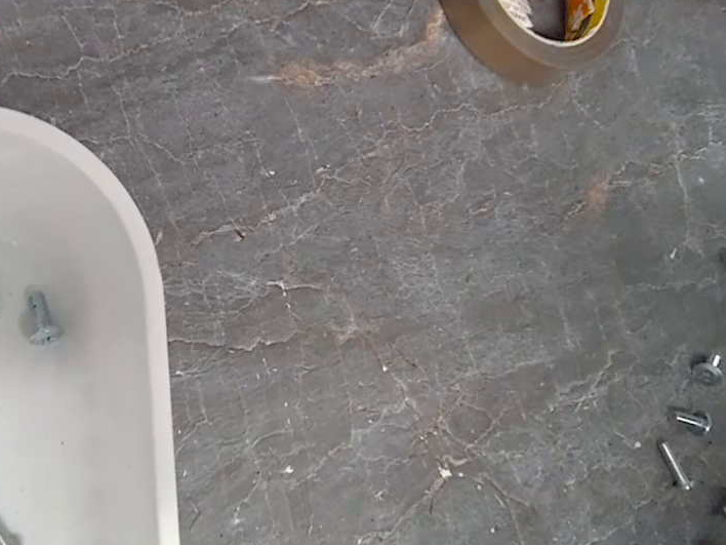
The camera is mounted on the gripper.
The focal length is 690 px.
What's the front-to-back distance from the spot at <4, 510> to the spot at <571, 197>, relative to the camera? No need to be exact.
16 cm.
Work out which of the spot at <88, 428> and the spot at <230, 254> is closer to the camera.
The spot at <88, 428>.
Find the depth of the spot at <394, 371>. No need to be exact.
29 cm.
